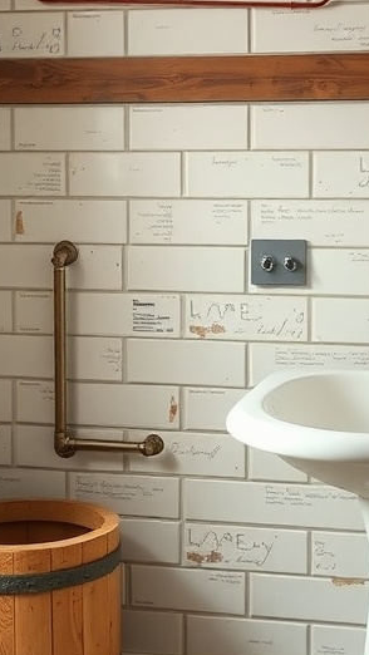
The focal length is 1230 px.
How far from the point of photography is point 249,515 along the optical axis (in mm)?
3146

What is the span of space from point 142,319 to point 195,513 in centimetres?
52

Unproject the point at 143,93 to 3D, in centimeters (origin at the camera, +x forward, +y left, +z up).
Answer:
(309, 10, 60)

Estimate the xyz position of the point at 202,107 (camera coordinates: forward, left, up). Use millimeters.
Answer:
(3071, -46, 556)

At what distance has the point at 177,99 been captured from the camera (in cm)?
307

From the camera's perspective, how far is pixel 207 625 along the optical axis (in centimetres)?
320

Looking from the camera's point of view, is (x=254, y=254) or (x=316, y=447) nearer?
(x=316, y=447)

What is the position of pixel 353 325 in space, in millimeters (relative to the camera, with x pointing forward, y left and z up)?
(3038, -418, 5)

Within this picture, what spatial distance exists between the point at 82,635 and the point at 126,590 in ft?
1.35

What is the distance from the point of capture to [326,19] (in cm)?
298

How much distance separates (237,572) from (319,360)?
587 mm

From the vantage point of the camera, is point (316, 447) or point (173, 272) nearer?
point (316, 447)

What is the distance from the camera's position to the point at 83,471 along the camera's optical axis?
3251 mm

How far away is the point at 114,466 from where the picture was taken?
3.23 meters

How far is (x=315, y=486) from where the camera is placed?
3.09 m

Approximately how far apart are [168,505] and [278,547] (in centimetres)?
30

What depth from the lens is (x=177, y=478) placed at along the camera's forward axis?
3.18 m

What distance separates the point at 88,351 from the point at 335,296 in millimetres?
663

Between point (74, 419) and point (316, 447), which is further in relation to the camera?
point (74, 419)

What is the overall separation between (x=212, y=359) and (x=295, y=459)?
2.98ft

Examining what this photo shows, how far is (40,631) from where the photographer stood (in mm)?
2802
